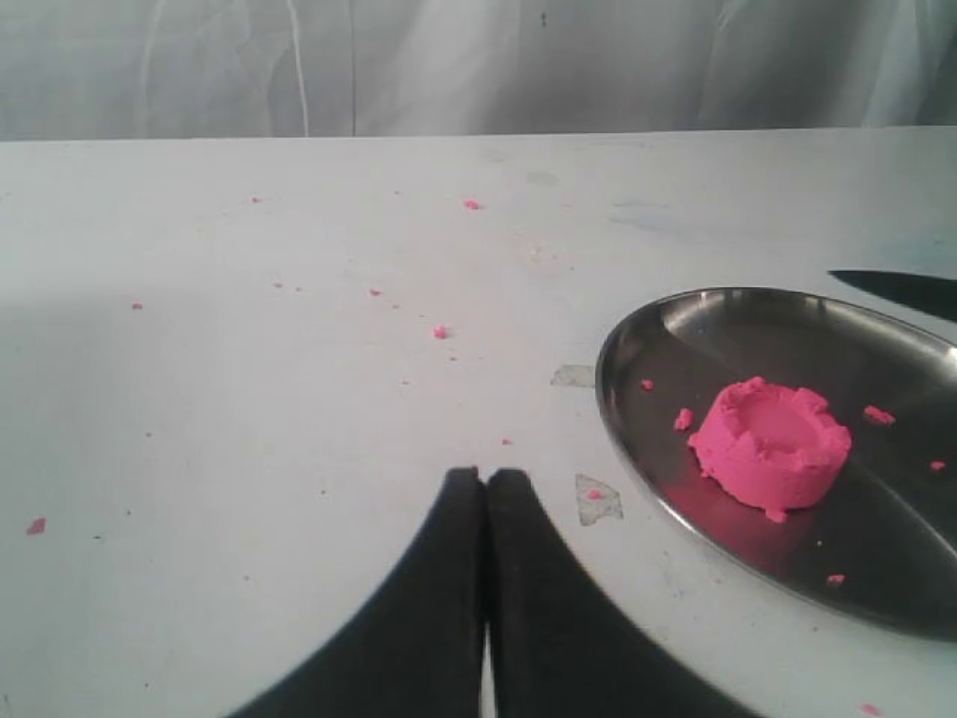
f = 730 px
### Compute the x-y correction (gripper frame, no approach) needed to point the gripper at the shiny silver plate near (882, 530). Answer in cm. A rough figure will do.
You'd move 19 centimeters to the right and 14 centimeters down.

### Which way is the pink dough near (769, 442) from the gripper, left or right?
Right, judging by the image.

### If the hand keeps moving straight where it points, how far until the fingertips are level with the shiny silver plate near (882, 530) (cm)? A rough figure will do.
Around 19 centimeters forward.

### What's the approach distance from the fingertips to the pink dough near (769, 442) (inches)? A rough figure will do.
Roughly 8 inches.

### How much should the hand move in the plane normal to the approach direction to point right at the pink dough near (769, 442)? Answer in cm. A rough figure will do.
The in-plane displacement from the gripper axis to the pink dough near (769, 442) amounts to 14 centimeters to the right and 10 centimeters down.

